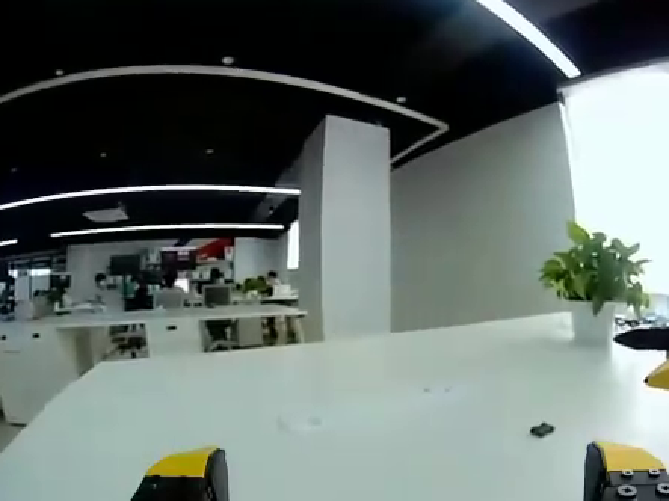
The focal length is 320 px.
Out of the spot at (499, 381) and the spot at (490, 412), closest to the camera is the spot at (490, 412).
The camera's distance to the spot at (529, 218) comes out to 7.2 feet.
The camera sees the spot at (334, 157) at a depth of 9.3 feet.
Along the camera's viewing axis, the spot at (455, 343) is 2.5 feet out.
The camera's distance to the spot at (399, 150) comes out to 11.7 feet.
